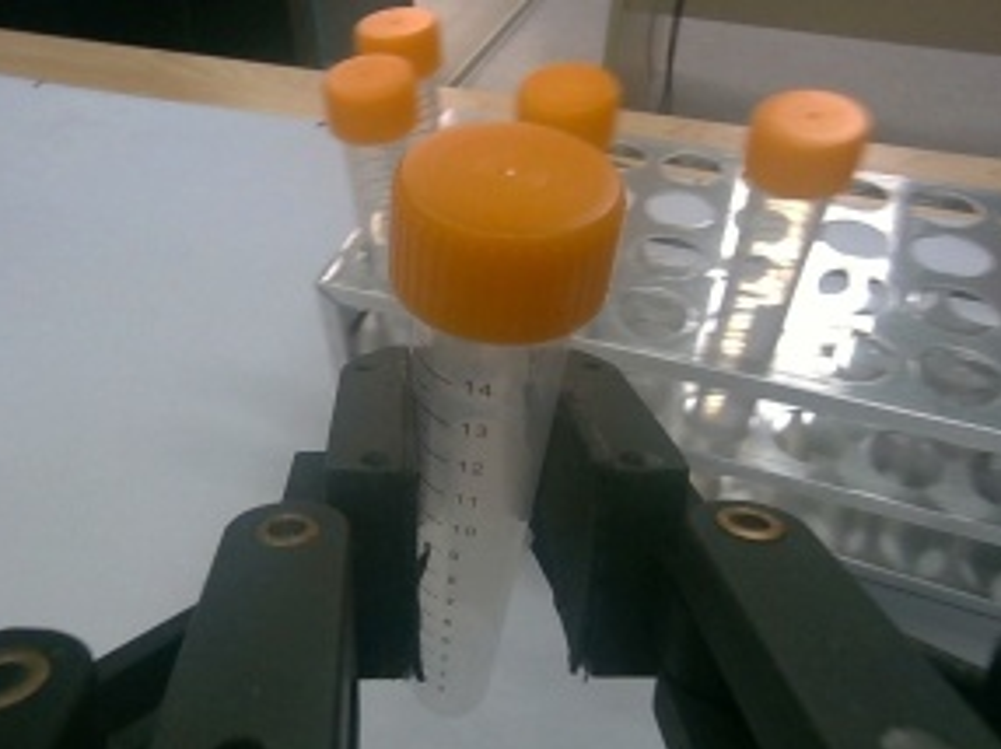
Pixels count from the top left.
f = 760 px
Q1. Calculate the distance from the wide orange screw cap at (372, 78) to the orange-capped tube at (565, 92).
A1. 4 cm.

Q2. Determine whether the wide orange screw cap at (372, 78) is narrower than 4 cm.
A2. Yes.

Q3. If I'm looking through this camera, how far away is the wide orange screw cap at (372, 78)?
A3. 16 cm.

